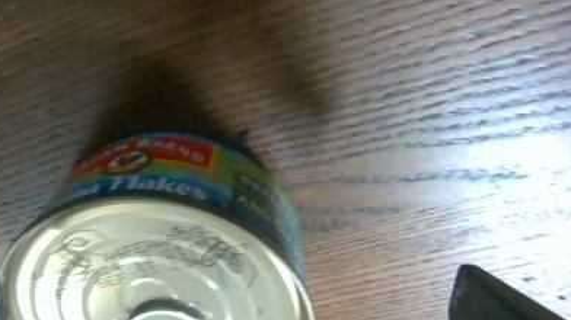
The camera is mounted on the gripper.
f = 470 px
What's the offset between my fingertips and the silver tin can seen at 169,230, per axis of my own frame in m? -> 0.013 m left / 0.008 m up / 0.009 m forward
